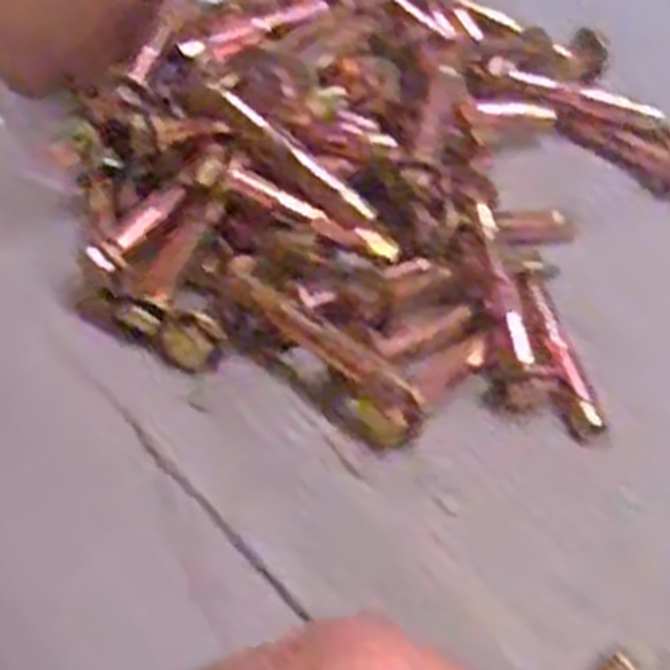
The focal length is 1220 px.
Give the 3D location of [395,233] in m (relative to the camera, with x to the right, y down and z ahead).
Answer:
(0.018, -0.031, 0.366)

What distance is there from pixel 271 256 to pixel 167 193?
0.121 ft

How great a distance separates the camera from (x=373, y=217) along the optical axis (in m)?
0.360

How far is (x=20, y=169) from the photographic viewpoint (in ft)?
1.259

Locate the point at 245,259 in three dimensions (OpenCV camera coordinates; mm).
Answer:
(-26, -22, 348)

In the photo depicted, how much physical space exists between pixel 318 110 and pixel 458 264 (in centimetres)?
6.4

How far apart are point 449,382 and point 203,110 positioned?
107 mm

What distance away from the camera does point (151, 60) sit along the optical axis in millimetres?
387

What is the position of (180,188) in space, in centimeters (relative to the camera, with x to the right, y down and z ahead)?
(-4.5, -4.3, 35.4)

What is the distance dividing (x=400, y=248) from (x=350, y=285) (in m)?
0.021

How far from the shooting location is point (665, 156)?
427 millimetres

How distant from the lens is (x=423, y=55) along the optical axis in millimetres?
427

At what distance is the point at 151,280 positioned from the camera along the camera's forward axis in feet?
1.148

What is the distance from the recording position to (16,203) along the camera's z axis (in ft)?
1.262

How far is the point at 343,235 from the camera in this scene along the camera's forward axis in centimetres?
35.6

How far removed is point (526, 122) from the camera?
1.391 feet

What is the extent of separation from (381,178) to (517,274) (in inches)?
2.00
